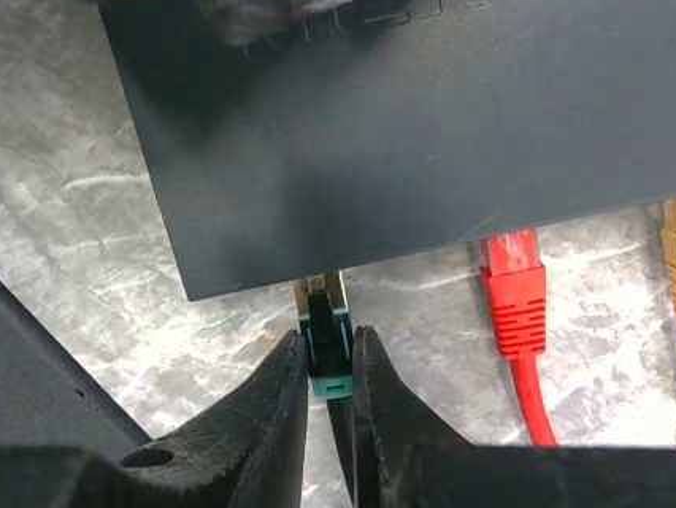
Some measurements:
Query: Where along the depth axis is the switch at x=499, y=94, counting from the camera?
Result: Approximately 0.12 m.
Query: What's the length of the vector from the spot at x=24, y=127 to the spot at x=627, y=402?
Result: Approximately 0.17 m.
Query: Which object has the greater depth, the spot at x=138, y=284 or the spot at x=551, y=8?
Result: The spot at x=138, y=284.
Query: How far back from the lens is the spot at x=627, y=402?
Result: Approximately 0.17 m.
